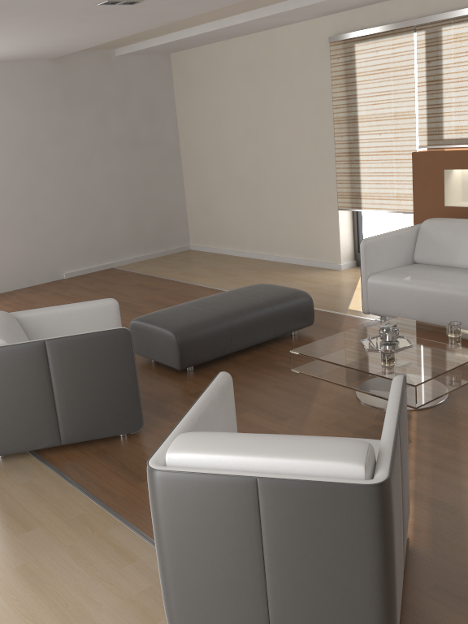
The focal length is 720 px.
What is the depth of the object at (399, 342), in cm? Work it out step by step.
Edges: (361, 344), (411, 343)
True size ≈ 29.2 cm
Size in the image = √((411 − 361)² + (344 − 343)²) = 50 px
Distance from the camera = focal length × true size ÷ size in the image = 720 × 29.2 ÷ 50 = 420.5 cm
